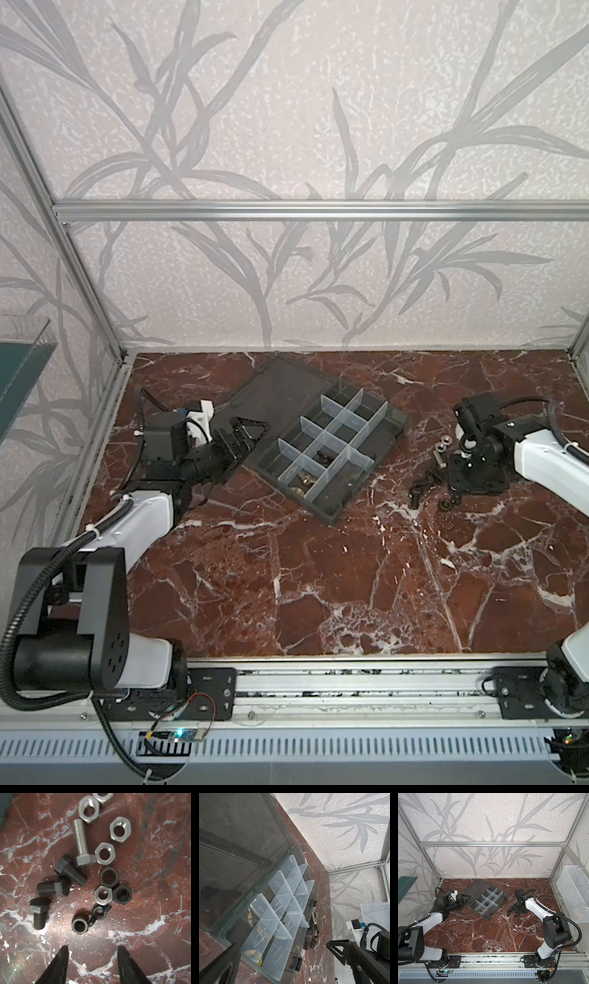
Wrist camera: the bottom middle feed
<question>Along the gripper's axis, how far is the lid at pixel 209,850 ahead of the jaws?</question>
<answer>11.5 centimeters.</answer>
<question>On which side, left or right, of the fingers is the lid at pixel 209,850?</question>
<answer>Left.</answer>
